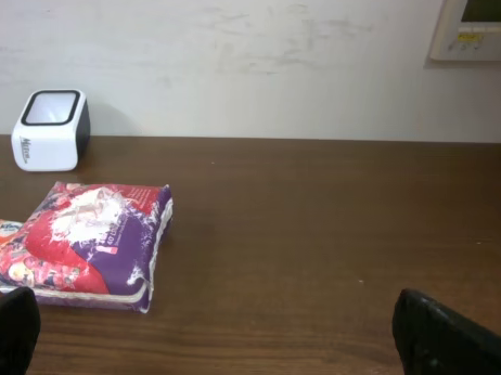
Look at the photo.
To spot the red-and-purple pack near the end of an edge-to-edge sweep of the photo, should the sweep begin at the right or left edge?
right

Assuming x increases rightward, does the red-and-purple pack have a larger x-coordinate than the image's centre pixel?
no

